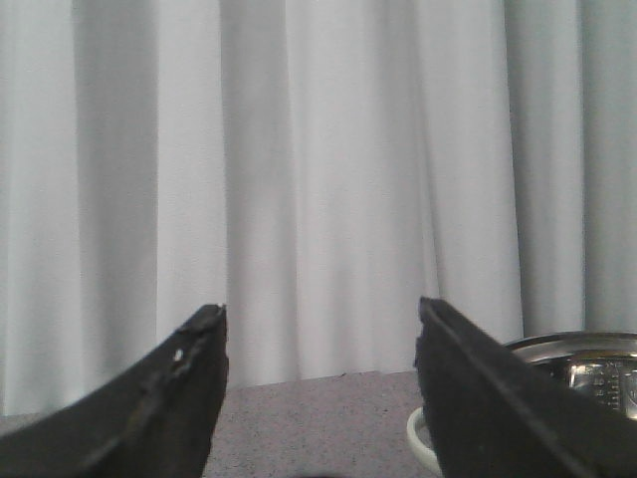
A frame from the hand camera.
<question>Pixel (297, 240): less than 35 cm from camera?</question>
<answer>no</answer>
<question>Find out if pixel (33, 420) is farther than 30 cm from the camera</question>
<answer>yes</answer>
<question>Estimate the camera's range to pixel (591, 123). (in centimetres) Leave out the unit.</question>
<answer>70</answer>
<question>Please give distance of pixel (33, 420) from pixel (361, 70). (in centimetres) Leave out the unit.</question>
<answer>59</answer>
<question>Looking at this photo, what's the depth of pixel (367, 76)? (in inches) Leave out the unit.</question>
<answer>24</answer>
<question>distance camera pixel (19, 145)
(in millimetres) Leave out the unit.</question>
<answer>598</answer>
